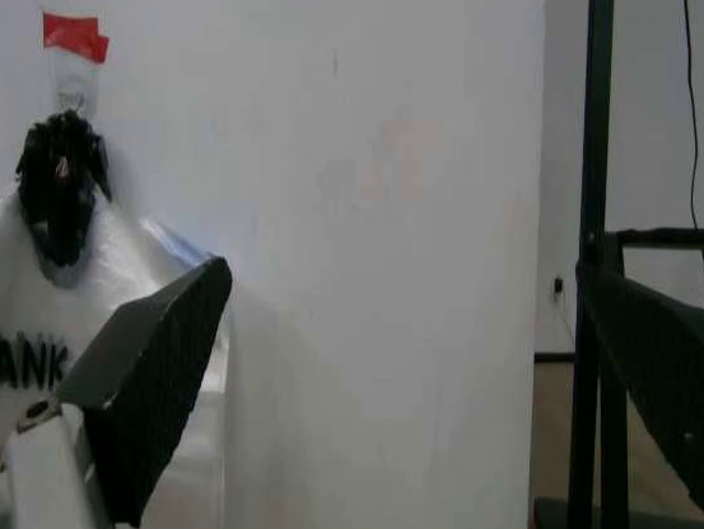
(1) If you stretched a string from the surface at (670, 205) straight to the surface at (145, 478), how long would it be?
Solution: 93.7 in
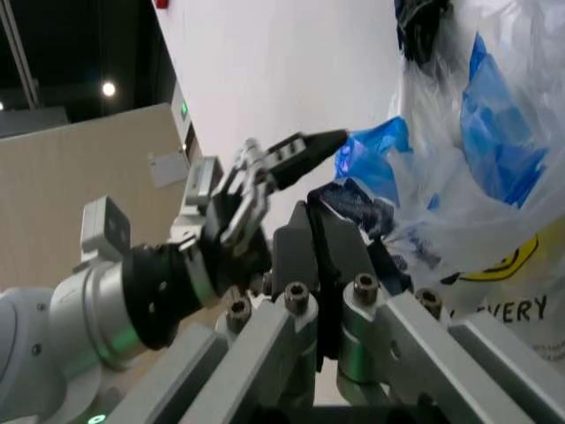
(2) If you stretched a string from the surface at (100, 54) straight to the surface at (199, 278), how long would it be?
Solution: 167.5 in
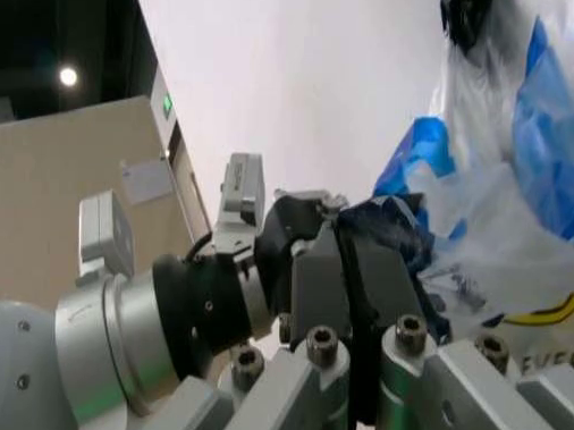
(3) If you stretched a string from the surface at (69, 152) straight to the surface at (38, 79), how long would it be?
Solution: 89.4 in
